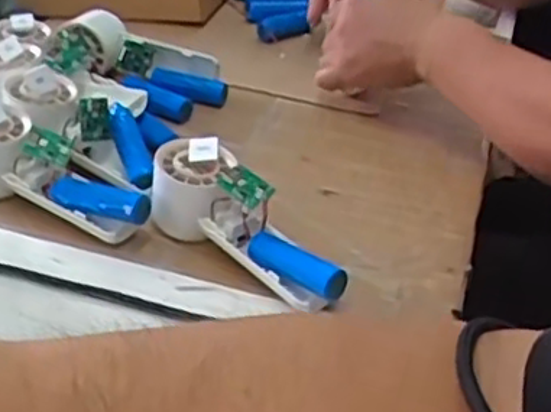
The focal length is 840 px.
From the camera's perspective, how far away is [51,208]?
0.584m

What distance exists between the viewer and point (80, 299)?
20.61 inches

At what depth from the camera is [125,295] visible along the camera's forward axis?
1.743ft

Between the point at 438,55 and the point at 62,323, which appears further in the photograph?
the point at 438,55

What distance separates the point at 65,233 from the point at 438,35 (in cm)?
33.9

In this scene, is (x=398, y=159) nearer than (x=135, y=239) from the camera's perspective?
No

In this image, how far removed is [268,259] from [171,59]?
0.312m

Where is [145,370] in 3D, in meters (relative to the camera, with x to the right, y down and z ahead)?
(-0.043, 0.055, 0.275)

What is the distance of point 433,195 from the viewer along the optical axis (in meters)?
0.664

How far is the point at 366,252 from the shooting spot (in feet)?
1.942

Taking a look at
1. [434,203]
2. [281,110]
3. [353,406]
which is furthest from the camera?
[281,110]

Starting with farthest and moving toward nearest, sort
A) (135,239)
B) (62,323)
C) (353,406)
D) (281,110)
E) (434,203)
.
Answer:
(281,110) → (434,203) → (135,239) → (62,323) → (353,406)

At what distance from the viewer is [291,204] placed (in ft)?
2.069

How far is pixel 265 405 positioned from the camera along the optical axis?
0.275 meters

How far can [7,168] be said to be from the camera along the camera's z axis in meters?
0.597

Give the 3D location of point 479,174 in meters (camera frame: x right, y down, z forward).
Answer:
(0.166, -0.026, 0.690)

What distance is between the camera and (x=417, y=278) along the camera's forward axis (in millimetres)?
574

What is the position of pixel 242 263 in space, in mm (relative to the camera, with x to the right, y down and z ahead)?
(-22, 39, 553)

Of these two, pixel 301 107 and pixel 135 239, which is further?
pixel 301 107

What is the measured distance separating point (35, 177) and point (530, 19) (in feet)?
2.239

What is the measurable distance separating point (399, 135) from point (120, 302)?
13.33 inches

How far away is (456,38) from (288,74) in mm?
196

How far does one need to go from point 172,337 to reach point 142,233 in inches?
11.85
